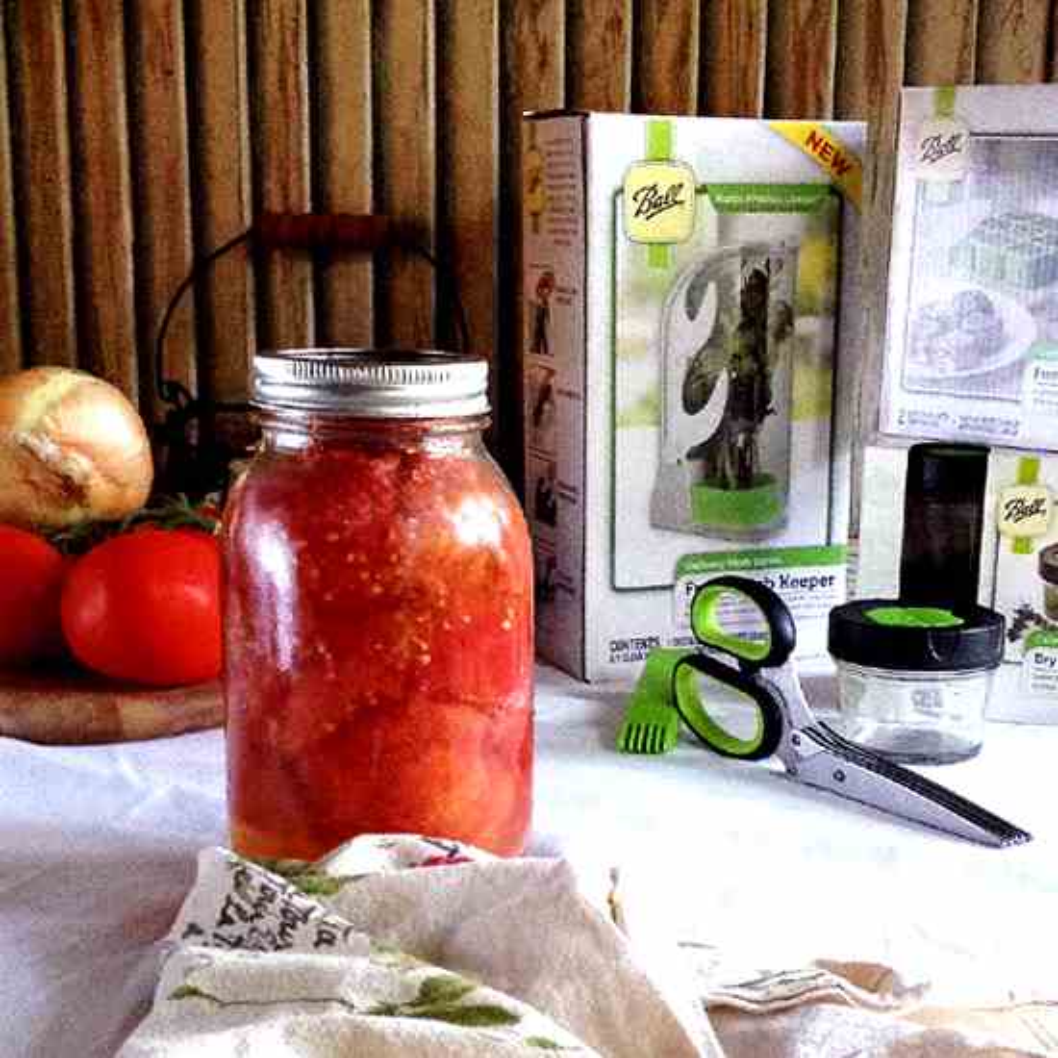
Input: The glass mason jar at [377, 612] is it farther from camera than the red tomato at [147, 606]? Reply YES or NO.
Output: NO
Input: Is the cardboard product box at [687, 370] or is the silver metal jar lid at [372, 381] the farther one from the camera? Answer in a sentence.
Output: Depth comparison of the cardboard product box at [687, 370] and the silver metal jar lid at [372, 381]: the farther is the cardboard product box.
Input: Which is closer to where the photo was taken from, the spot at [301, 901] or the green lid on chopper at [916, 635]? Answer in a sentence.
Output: Of the spot at [301, 901] and the green lid on chopper at [916, 635], the lower depth value goes to the spot at [301, 901].
